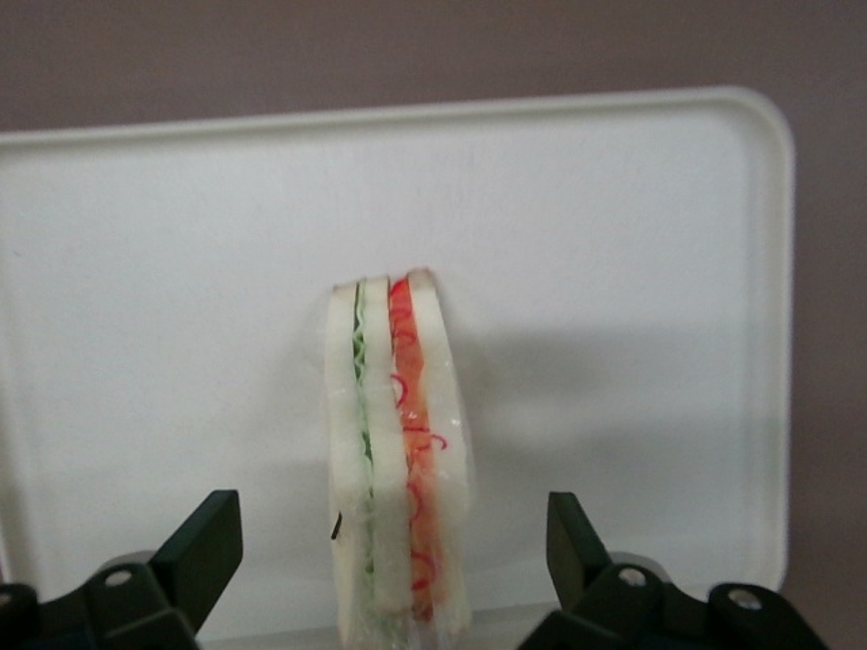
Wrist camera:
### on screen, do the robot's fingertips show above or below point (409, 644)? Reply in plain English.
The robot's fingertips appear above point (409, 644) in the photo.

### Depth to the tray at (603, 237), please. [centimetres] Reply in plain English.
Relative to the camera, the tray sits at a depth of 24.8 centimetres.

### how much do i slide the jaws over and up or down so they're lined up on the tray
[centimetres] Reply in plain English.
To point right at the tray, I need to shift 9.1 centimetres to the right and 8.2 centimetres up.

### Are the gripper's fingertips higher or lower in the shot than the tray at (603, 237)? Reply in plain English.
The gripper's fingertips are lower in the shot.

